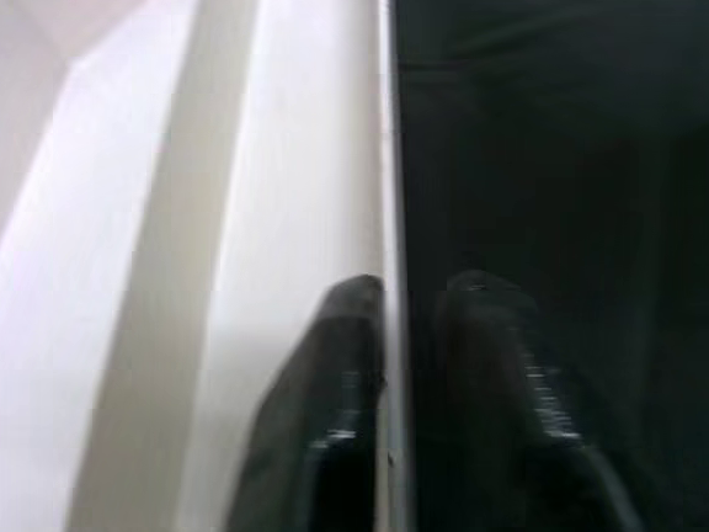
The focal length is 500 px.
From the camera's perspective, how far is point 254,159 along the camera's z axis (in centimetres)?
16.8

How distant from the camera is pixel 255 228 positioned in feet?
0.505

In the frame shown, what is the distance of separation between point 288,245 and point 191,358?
42 millimetres

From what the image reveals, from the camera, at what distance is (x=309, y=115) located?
175mm

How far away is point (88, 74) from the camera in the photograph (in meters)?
0.202

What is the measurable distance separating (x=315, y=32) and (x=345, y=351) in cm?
16.0

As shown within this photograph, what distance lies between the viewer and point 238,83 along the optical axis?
18.5 centimetres

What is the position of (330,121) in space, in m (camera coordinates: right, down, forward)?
(-0.008, -0.050, 0.171)

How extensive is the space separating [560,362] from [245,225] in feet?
0.370

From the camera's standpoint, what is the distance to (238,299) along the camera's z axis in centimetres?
14.3

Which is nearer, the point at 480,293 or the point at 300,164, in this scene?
the point at 480,293

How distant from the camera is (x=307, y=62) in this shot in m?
0.186

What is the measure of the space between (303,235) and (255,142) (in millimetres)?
43

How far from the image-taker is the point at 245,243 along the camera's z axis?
0.497ft

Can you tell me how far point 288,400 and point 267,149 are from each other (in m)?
0.121

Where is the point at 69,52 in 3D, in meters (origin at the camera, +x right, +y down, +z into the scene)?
(-0.115, -0.086, 0.204)

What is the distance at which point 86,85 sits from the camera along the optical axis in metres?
0.200

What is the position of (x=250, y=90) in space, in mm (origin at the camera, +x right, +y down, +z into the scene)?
(-38, -64, 183)

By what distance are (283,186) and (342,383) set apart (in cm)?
10.8
